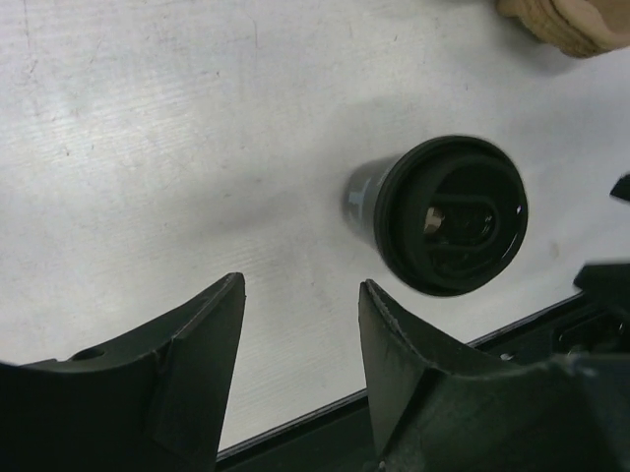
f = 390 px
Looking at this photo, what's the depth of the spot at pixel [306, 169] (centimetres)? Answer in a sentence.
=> The spot at pixel [306, 169] lies at roughly 28.2 cm from the camera.
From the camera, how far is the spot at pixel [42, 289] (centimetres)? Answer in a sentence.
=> The spot at pixel [42, 289] is at a depth of 24.6 cm.
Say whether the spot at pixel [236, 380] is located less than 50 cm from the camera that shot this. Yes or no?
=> Yes.
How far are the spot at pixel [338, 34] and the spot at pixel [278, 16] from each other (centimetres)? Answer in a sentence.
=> The spot at pixel [338, 34] and the spot at pixel [278, 16] are 4.4 cm apart.
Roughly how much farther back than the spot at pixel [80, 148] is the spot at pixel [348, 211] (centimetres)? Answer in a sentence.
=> The depth gap between the spot at pixel [80, 148] and the farther spot at pixel [348, 211] is 5.9 cm.
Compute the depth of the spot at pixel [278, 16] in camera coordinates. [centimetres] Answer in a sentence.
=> The spot at pixel [278, 16] lies at roughly 25.7 cm from the camera.
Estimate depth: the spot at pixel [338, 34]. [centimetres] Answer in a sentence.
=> Measured from the camera, the spot at pixel [338, 34] is 27.1 cm away.
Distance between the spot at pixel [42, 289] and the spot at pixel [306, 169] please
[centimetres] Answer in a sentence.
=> Taking depth into account, the spot at pixel [42, 289] and the spot at pixel [306, 169] are 19.2 cm apart.
